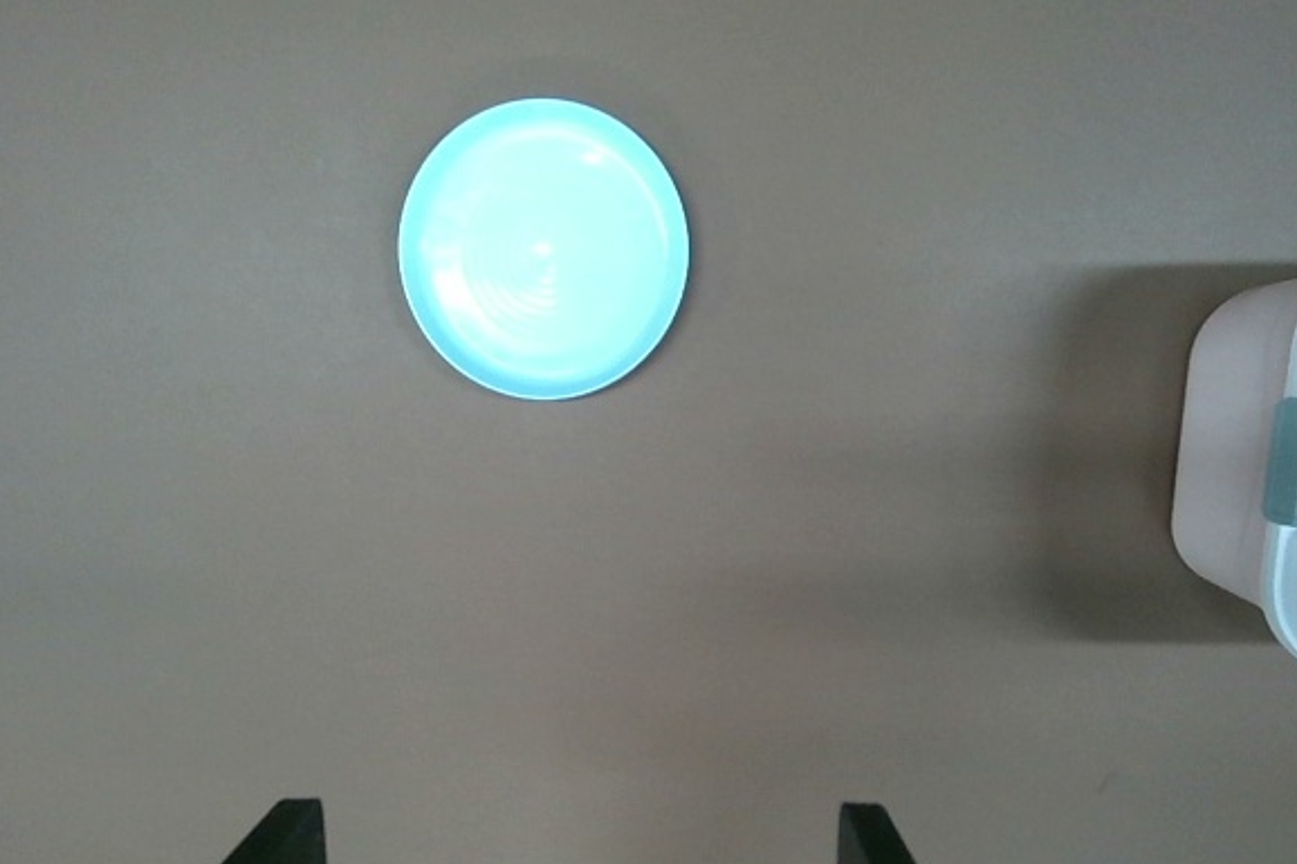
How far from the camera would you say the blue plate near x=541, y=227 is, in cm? 56.1 centimetres or so.
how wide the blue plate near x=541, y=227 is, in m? Looks like 0.184 metres.
